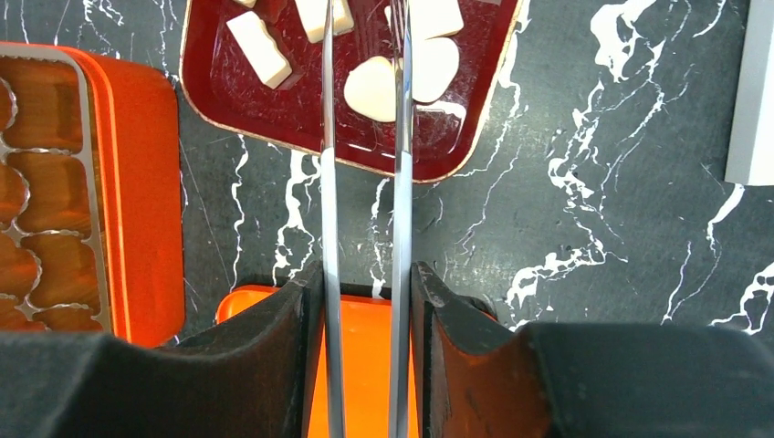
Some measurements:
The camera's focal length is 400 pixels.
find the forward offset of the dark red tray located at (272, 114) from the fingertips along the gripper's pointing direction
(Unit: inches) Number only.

4.7

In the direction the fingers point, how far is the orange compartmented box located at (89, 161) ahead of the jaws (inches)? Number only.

2.4

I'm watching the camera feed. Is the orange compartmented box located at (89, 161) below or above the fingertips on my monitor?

above

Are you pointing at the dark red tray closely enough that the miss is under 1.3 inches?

no

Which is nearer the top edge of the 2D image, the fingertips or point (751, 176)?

point (751, 176)

